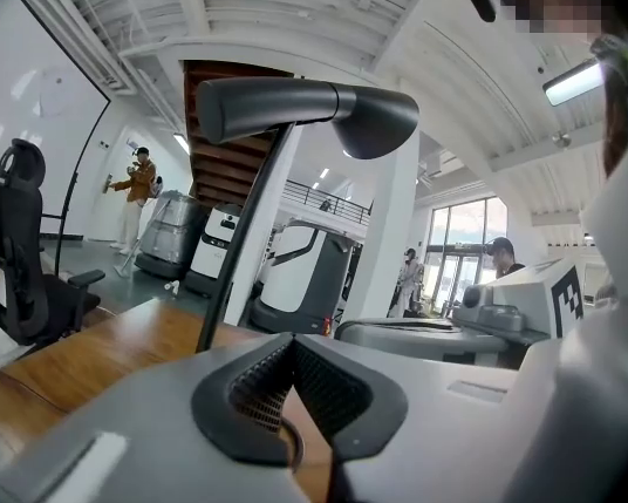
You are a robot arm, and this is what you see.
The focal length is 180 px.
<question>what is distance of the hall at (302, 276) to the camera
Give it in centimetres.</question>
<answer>150.2 centimetres.</answer>
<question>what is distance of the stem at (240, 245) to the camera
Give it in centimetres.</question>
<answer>12.8 centimetres.</answer>
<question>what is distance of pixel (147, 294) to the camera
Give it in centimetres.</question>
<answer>119.3 centimetres.</answer>
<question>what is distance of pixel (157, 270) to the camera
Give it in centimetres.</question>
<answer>161.7 centimetres.</answer>
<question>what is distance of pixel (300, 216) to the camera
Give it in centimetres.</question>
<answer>658.2 centimetres.</answer>
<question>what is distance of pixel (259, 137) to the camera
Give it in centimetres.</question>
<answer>201.5 centimetres.</answer>
